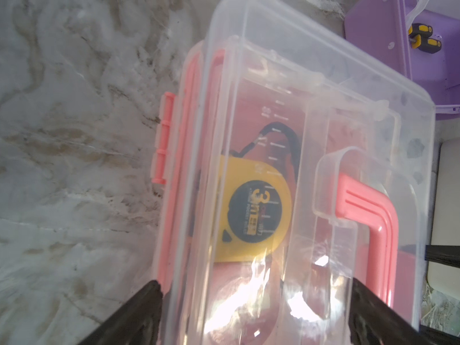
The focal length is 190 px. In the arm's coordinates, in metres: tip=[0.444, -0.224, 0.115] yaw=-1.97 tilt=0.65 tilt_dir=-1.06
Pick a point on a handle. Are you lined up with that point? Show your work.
Handle: at (362, 205)
Spot straight below the gripper: (209, 237)
Error right in the image ~ 0.045 m
Error up in the image ~ 0.038 m
Image right, in the arm's axes = (cos(yaw), sin(yaw)) = (cos(-1.97), sin(-1.97)) = (-0.389, -0.921)
Image up, in the arm's axes = (-sin(yaw), cos(yaw)) = (0.921, -0.389)
Move = error right * image right + error up * image up = 0.045 * (-0.389, -0.921) + 0.038 * (0.921, -0.389) = (0.017, -0.056) m
New position = tip + move = (0.444, -0.224) + (0.017, -0.056) = (0.461, -0.280) m
Length of the move = sqrt(0.017**2 + (-0.056)**2) = 0.059 m
Lined up (within 0.02 m)? 0.059 >= 0.02, so no
